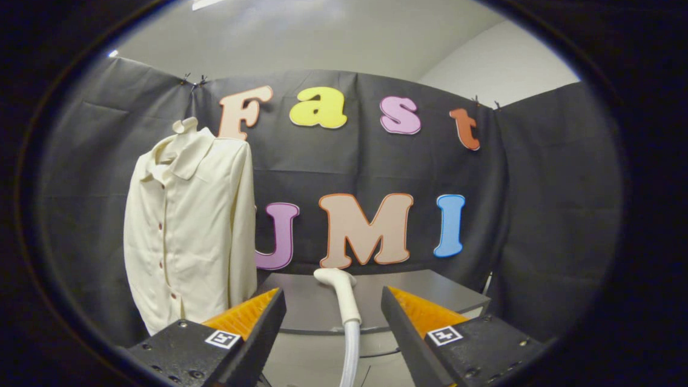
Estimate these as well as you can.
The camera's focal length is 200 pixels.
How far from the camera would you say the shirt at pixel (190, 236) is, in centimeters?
Approx. 28.5 centimeters.
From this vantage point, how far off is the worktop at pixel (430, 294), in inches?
Approx. 14.0 inches.
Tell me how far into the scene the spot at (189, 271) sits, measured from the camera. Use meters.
Approx. 0.265 meters.
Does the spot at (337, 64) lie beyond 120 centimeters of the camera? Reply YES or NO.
YES.
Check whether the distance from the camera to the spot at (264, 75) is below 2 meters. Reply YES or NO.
YES.
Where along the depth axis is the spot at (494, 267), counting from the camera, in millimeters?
Approx. 762 millimeters.
